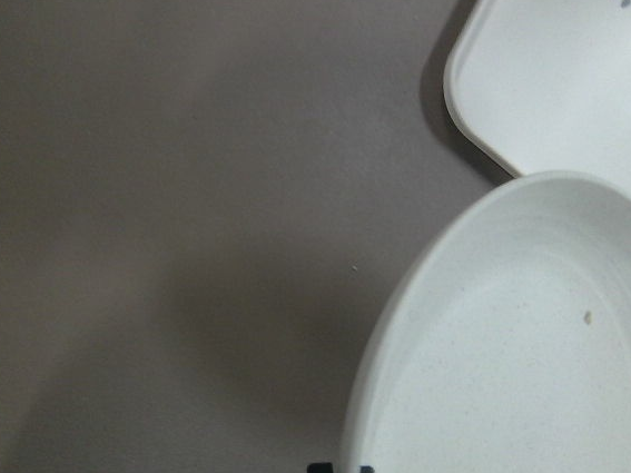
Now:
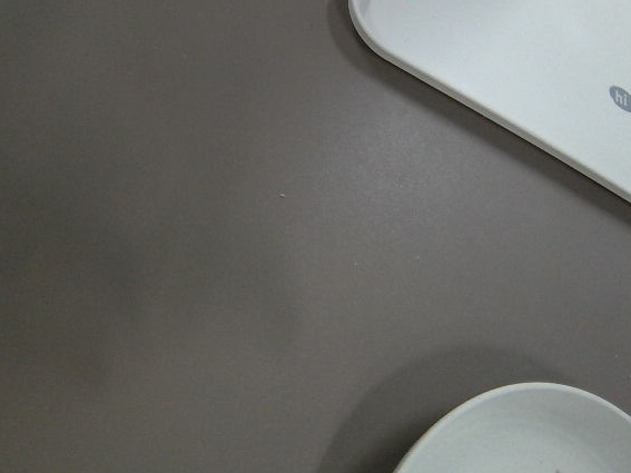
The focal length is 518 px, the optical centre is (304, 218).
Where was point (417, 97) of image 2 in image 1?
[485, 174]
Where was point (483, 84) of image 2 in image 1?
[543, 162]
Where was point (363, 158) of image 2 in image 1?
[430, 235]
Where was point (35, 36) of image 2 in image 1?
[144, 94]
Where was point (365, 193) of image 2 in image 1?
hidden
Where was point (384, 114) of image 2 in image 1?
[454, 190]
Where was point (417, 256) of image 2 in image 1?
hidden
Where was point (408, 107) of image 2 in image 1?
[476, 184]
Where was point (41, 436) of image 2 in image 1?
out of view
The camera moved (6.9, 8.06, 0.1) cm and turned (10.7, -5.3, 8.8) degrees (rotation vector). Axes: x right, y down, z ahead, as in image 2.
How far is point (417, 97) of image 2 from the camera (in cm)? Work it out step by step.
Same point in image 1: (485, 174)
Lens distortion: small
With the camera's turn undone = (485, 174) rotated by (-10.7, 5.3, -8.8) degrees = (538, 239)
Shift in y = 239 - 97 = 142 px
Pixels from centre = 239 - 218 = 21 px
Depth = (focal length * move down - pixels from centre * move ahead) / shift = (518 * 8.06 - 21 * 0.1) / 142 = (4175.08 - 2.1) / 142 = 4172.98 / 142 = 29.4 cm
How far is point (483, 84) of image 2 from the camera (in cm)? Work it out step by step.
Same point in image 1: (543, 162)
Lens distortion: small
With the camera's turn undone = (543, 162) rotated by (-10.7, 5.3, -8.8) degrees = (597, 217)
Shift in y = 217 - 84 = 133 px
Pixels from centre = 217 - 218 = -1 px
Depth = (focal length * move down - pixels from centre * move ahead) / shift = (518 * 8.06 - (-1) * 0.1) / 133 = (4175.08 - (-0.1)) / 133 = 4175.18 / 133 = 31.4 cm
